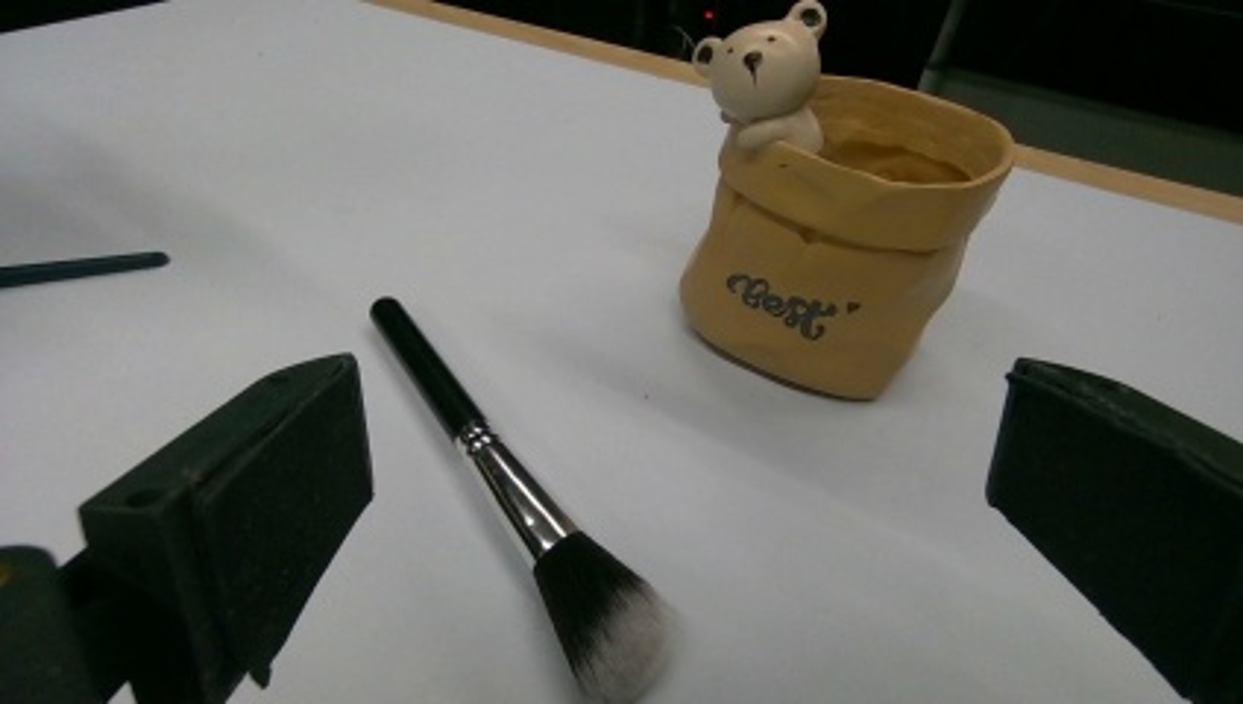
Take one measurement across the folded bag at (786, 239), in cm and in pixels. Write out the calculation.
True size ≈ 9.7 cm
Endpoints: (729, 355), (867, 79)
Size in the image = √((867 - 729)² + (355 - 79)²) = 309 px
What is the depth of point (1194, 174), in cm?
131.5
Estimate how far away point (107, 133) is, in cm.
33.1
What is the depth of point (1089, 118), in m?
1.372
